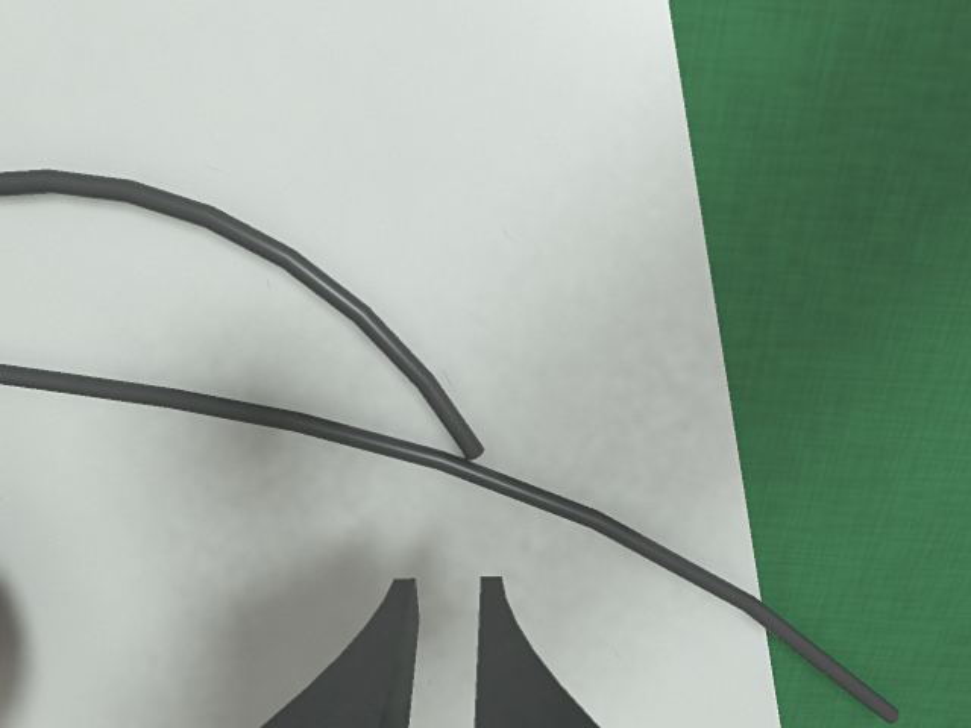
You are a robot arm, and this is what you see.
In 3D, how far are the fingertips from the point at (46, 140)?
16.4 centimeters
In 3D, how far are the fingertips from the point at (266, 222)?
11.5 centimeters
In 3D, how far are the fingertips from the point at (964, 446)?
17.3 centimeters
